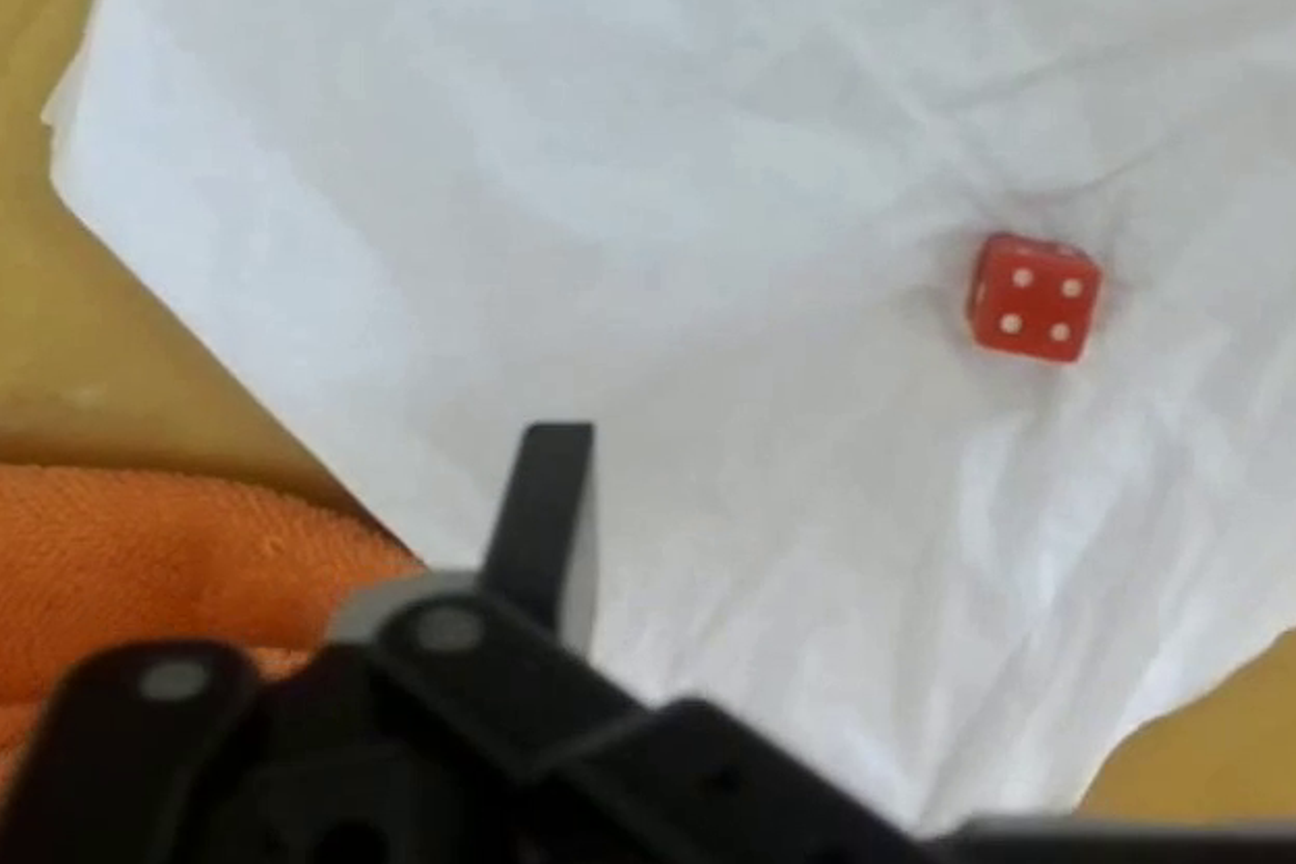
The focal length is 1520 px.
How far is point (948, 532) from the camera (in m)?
0.239
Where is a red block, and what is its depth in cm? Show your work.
Position in the image: (1033, 277)
Edge pixels: (973, 286), (1093, 310)
Size in pixels = √((1093 − 973)² + (310 − 286)²) = 122 px
True size ≈ 1.8 cm
Depth = focal length × true size / size in pixels = 1520 × 1.8 / 122 = 22.4 cm
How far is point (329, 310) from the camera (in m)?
0.233
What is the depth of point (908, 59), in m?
0.222
